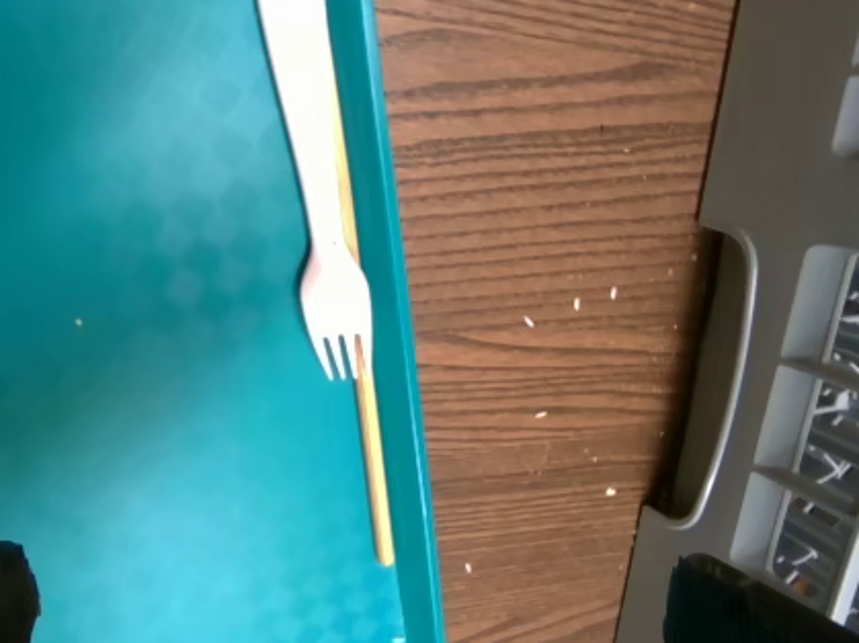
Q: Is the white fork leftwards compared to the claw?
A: yep
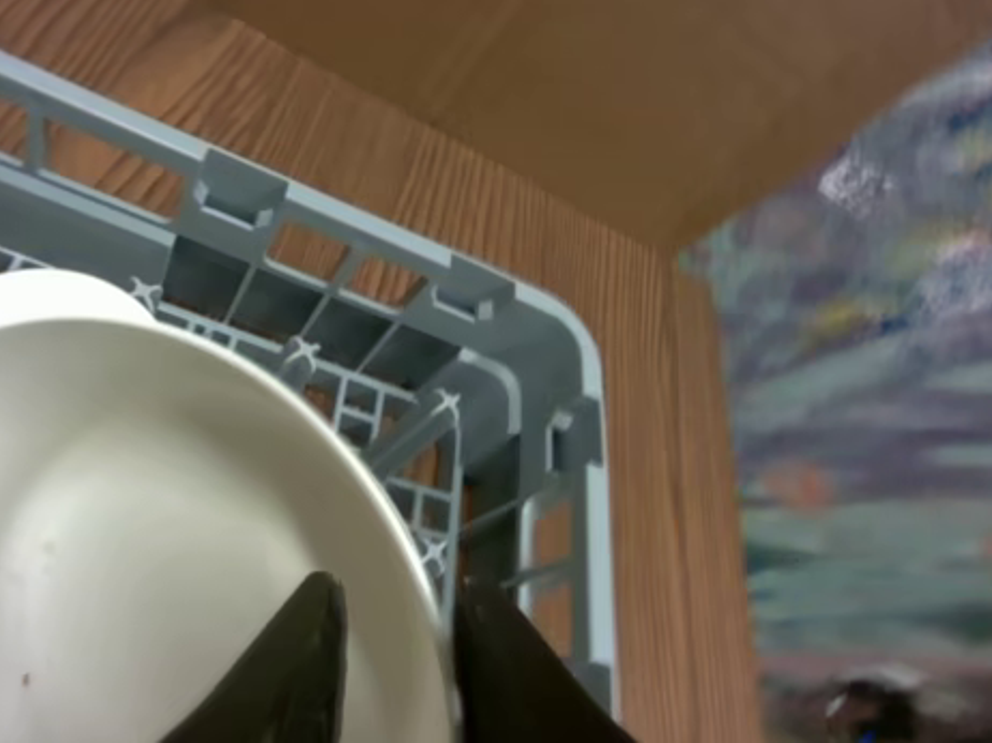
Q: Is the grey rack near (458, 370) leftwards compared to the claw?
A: nope
